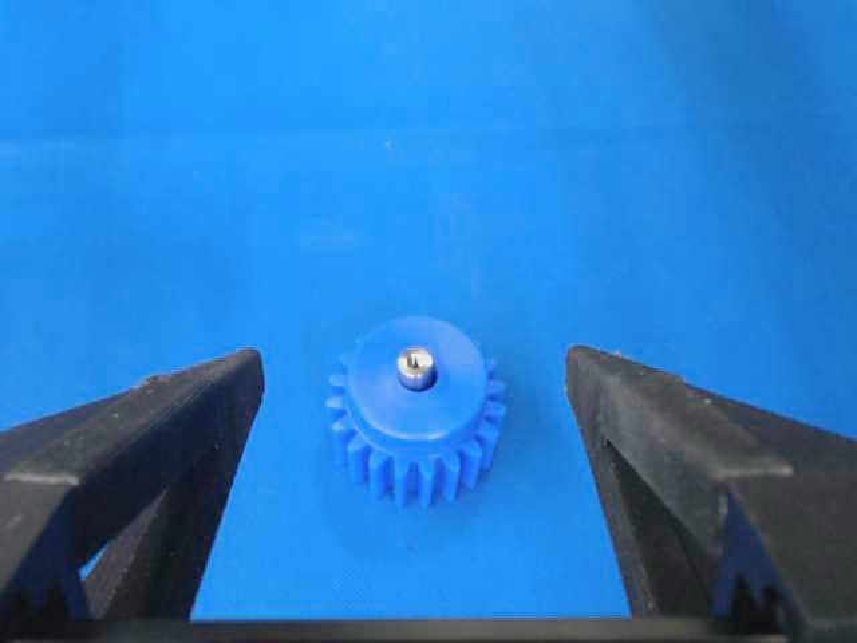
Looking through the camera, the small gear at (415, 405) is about 0.292 m away.
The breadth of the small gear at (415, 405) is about 0.062 m.
